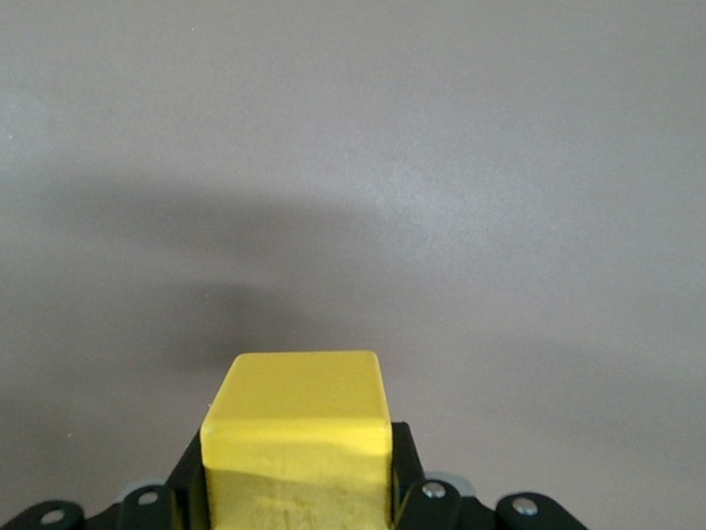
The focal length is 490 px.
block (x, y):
(295, 451)
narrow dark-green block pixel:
Not in the image
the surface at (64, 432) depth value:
33 cm
